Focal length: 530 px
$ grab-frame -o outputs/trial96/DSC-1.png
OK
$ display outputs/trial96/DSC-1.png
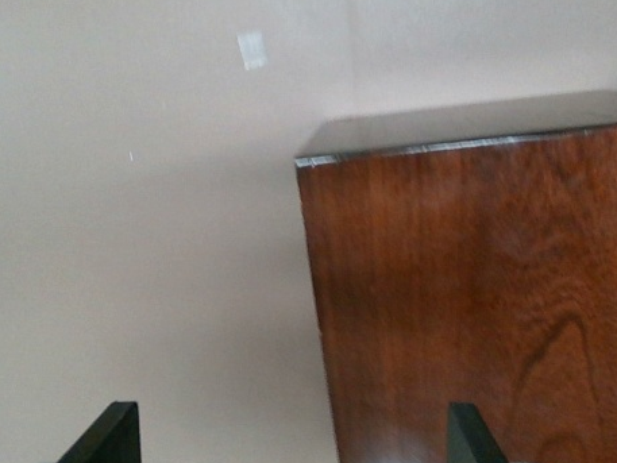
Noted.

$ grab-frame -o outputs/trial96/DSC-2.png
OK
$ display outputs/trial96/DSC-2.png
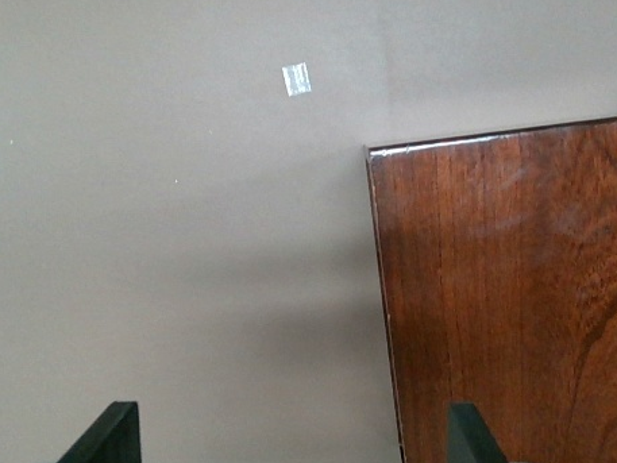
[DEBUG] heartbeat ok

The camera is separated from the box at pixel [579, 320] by 13.4 inches.
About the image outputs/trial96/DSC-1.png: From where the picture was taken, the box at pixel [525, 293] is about 12.3 inches away.
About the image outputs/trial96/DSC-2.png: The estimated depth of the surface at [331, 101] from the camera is 20.8 inches.
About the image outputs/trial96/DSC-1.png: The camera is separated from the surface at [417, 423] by 13.7 inches.
